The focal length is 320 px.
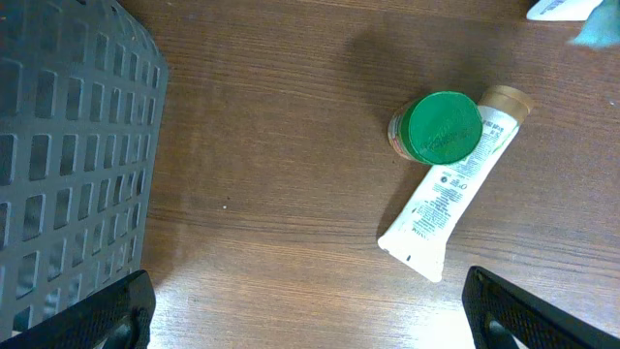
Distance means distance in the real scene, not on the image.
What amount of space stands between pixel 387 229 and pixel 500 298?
298 millimetres

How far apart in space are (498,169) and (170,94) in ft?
1.27

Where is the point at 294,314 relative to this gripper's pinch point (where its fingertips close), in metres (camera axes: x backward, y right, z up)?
(-0.290, -0.019, -0.137)

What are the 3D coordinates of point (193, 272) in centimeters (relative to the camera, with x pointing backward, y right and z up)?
(-38.3, -14.4, -11.9)

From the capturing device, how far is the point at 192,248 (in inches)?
14.94

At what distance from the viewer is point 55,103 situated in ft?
0.62

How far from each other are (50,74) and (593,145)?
50.8 cm

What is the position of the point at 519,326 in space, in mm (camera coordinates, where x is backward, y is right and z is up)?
(-71, 48, -34)

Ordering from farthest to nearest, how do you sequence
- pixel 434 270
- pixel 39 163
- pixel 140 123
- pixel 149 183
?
pixel 149 183, pixel 434 270, pixel 140 123, pixel 39 163

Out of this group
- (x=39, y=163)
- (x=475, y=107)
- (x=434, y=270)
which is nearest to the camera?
(x=39, y=163)

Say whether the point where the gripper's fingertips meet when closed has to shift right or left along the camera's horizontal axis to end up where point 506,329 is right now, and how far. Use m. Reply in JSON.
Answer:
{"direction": "right", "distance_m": 0.049}

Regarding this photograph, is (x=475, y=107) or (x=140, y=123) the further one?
(x=140, y=123)

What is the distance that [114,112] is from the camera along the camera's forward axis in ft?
0.85

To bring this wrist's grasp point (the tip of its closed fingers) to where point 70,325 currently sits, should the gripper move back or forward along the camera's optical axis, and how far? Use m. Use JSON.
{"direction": "back", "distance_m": 0.032}

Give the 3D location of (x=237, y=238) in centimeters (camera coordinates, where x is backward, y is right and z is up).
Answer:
(-37.7, -8.8, -7.6)

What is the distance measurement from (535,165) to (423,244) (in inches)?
6.57

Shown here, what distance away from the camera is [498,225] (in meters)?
0.37

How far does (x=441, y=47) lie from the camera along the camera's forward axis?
1.149 feet

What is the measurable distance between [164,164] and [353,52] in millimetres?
254

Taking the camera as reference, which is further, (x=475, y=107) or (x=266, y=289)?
(x=266, y=289)

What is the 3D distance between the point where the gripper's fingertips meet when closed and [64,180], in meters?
0.21

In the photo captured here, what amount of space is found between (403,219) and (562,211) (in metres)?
0.19

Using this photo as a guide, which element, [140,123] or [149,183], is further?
[149,183]

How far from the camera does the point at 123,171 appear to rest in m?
0.30

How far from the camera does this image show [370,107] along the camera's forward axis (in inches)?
14.11

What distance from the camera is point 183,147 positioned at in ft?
1.21

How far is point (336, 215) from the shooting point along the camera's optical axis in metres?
0.37
